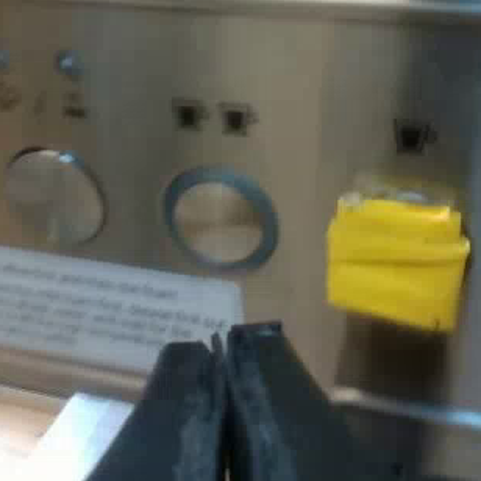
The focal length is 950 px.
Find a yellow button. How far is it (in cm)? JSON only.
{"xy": [395, 256], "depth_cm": 14.7}
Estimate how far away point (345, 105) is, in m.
0.14
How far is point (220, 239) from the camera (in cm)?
16.2
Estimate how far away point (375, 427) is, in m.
0.17
